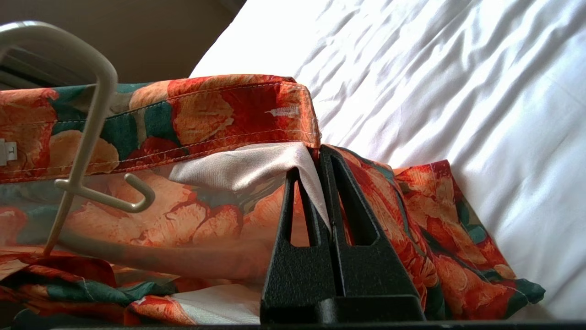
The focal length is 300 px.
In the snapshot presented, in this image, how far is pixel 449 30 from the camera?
380mm

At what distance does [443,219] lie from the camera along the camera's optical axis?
0.276 metres

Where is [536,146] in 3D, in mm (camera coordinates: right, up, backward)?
(225, 19, -270)

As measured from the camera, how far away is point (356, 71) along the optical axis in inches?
17.78

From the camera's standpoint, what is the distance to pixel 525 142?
10.95 inches

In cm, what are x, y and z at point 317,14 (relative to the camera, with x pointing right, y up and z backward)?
(4.5, 29.9, -57.6)

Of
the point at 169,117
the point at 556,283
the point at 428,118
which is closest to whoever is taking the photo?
the point at 169,117

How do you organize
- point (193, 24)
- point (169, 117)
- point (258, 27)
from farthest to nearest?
point (193, 24), point (258, 27), point (169, 117)

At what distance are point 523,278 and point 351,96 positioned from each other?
30.0cm

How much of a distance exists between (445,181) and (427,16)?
259mm

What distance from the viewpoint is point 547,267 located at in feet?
0.770

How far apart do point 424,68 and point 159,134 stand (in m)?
0.339

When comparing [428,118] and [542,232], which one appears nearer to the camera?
[542,232]

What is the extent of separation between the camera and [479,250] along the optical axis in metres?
0.257

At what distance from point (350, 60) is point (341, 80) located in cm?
3.6

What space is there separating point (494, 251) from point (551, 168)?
8.8 cm

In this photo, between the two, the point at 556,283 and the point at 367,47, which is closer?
the point at 556,283

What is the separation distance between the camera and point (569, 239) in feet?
0.757

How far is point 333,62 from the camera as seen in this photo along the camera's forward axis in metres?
0.489

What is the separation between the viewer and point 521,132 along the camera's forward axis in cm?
28.5

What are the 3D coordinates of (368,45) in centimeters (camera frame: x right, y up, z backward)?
(11.7, 18.9, -45.9)

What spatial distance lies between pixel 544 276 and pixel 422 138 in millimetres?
173

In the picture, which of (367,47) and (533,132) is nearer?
(533,132)
